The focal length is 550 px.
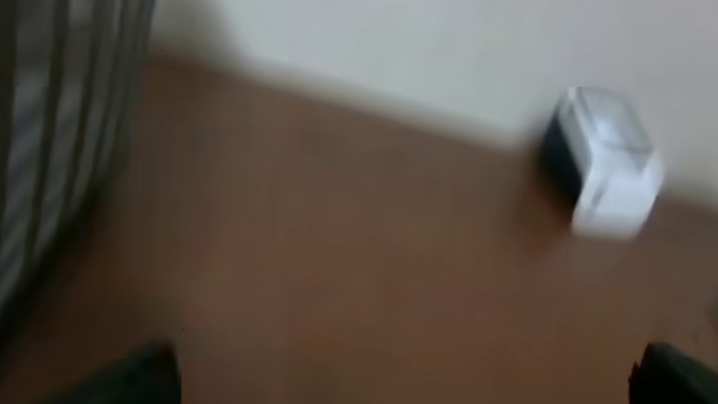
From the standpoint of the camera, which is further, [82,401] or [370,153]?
[370,153]

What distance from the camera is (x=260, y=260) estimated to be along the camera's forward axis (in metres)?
0.367

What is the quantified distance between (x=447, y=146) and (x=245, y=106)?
0.210 meters

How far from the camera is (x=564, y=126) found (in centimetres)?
53.6

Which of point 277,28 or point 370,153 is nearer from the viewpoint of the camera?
point 370,153

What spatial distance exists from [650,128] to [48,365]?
60.5cm

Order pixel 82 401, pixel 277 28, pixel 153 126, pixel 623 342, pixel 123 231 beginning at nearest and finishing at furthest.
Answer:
1. pixel 82 401
2. pixel 123 231
3. pixel 623 342
4. pixel 153 126
5. pixel 277 28

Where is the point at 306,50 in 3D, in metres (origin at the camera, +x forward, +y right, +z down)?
(0.583, -0.055, -0.161)

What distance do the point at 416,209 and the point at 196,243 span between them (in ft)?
0.603

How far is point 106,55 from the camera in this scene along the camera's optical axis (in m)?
0.264

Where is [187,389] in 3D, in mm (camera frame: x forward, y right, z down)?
(279, -83, 91)

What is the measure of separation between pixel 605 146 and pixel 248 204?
1.080ft

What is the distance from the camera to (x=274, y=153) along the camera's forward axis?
47.8 cm

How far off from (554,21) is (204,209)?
0.395 meters

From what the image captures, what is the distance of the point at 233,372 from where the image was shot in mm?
292

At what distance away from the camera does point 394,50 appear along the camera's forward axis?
576 millimetres

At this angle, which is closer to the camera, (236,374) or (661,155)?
(236,374)

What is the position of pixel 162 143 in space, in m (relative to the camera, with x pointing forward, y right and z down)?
(0.446, -0.154, -0.047)

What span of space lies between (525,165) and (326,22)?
26.3 cm

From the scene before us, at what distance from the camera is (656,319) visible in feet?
1.392

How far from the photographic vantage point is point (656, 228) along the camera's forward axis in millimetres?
557

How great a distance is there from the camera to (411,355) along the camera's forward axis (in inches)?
13.06

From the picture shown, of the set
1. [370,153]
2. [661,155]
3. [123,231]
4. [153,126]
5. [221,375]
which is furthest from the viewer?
[661,155]
